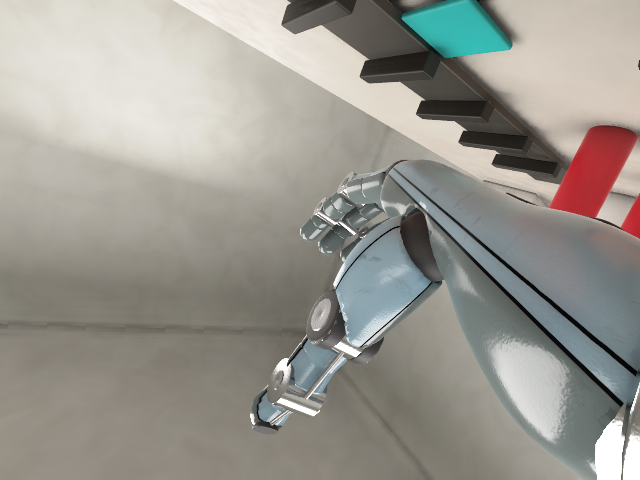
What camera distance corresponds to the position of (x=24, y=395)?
2.134 meters

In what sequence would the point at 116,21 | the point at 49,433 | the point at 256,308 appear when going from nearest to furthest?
the point at 49,433 → the point at 116,21 → the point at 256,308

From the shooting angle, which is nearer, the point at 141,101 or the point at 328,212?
the point at 328,212

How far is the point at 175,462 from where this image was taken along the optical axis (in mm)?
2073

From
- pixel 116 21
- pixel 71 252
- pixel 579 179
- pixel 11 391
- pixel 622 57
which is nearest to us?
pixel 622 57

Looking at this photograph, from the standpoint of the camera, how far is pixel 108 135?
8.368ft

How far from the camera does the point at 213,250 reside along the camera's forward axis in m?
3.319

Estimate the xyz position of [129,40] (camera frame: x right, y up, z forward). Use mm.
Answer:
(-1422, 1489, 2415)

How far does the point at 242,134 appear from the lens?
3.062 metres

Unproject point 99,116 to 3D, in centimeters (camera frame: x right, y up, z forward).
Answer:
(-169.2, 94.8, 248.2)

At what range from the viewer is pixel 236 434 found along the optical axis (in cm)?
243.8

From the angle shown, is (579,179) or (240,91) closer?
(579,179)

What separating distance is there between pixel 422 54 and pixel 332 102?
3.395 meters

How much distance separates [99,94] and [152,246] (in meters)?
1.293

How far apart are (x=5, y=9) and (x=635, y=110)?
3.191 meters

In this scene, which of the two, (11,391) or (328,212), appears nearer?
(328,212)

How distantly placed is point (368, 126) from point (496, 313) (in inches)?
155.26

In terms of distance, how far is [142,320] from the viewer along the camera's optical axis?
3.201 m

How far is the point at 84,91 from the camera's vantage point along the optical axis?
238.8cm

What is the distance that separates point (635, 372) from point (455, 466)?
10.646 feet

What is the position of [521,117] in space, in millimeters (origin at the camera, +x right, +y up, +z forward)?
(226, 138, 363)

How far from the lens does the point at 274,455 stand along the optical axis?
2384 millimetres

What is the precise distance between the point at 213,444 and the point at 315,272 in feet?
7.221
